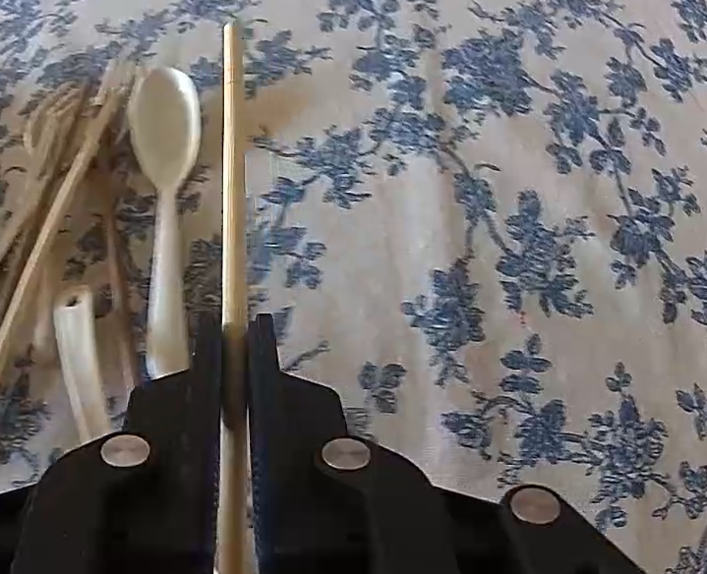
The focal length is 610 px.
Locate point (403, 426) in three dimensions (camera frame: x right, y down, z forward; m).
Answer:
(0.018, 0.049, 0.208)

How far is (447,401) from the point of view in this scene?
0.211m

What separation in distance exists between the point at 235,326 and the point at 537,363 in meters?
0.135

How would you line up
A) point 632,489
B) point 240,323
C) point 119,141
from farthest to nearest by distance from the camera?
point 119,141 → point 632,489 → point 240,323

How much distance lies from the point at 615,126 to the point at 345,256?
0.153 m

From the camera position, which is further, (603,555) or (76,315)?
(76,315)

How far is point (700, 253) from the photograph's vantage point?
23.8 centimetres

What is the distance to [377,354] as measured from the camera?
22.2cm

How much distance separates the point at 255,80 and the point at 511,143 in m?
0.134

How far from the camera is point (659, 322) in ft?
0.733

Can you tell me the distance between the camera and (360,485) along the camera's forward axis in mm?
80

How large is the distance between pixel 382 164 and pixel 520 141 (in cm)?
6.8

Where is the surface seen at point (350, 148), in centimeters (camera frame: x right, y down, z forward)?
(-0.1, -6.2, 27.1)

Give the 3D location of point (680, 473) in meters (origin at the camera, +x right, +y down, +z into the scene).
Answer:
(0.123, 0.072, 0.194)

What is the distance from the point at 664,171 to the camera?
26.1cm

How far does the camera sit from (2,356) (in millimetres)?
211

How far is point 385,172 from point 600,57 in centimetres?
15.0

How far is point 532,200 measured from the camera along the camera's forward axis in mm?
254

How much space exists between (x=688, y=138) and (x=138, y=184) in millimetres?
275

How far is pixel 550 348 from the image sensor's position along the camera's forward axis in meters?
0.221

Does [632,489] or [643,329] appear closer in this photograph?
[632,489]

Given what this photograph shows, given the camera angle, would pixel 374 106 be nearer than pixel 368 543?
No

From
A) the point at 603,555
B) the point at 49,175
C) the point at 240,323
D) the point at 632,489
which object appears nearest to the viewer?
the point at 603,555
